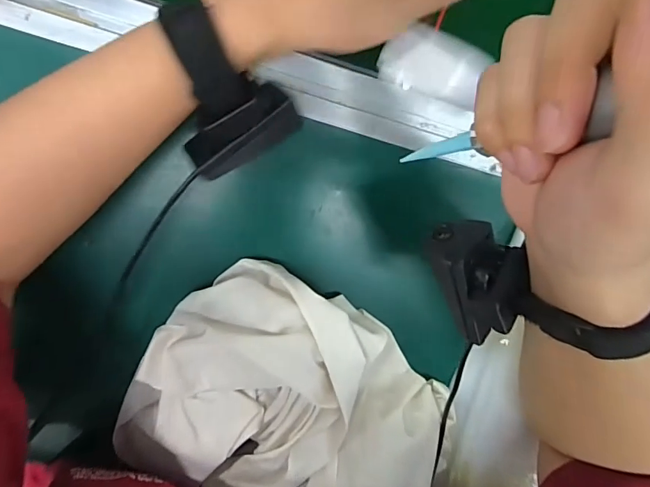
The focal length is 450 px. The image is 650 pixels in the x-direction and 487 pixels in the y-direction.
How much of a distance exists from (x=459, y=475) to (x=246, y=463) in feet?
0.55

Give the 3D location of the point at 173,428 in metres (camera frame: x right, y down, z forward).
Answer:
(-0.102, 0.122, 0.302)

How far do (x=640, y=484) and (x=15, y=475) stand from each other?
0.35 meters

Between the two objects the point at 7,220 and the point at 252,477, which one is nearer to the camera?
the point at 7,220

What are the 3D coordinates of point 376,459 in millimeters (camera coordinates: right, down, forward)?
(34, 149, 325)

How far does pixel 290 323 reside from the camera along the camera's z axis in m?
0.29

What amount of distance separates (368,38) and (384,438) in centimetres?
26.4

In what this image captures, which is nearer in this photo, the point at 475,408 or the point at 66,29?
the point at 66,29

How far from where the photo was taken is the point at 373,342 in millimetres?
317

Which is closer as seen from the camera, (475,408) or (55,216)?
(55,216)

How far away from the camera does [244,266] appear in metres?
0.32

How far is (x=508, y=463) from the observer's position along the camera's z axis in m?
0.37

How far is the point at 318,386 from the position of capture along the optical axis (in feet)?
0.98

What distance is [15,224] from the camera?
22.4cm

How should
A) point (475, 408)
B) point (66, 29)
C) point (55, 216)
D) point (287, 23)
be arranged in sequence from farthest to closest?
point (475, 408)
point (66, 29)
point (55, 216)
point (287, 23)

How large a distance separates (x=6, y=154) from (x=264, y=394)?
21.1 cm

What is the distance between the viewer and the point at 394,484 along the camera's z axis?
1.057 ft

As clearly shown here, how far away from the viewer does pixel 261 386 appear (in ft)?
0.97

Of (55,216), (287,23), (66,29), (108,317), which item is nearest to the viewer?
(287,23)

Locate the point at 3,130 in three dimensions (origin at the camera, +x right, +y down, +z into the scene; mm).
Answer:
(-159, -56, 208)

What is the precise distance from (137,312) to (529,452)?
318 mm

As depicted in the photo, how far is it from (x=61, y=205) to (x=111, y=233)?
0.06 metres

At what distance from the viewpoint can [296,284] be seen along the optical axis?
29.5 centimetres
